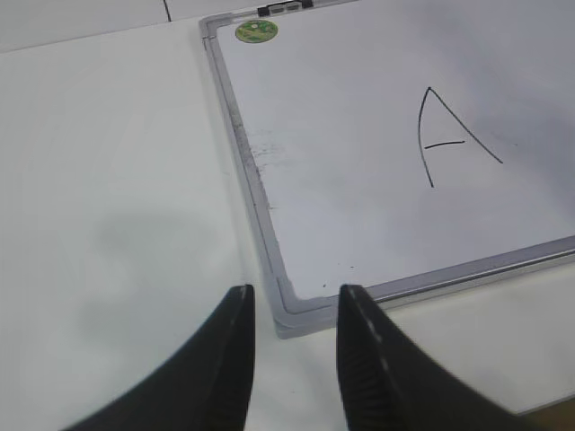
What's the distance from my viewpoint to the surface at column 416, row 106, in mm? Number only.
464
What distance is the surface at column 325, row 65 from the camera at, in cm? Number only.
52
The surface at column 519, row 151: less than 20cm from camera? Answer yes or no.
No
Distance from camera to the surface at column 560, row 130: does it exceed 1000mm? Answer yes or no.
No
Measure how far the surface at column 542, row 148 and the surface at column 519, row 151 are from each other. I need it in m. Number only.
0.02
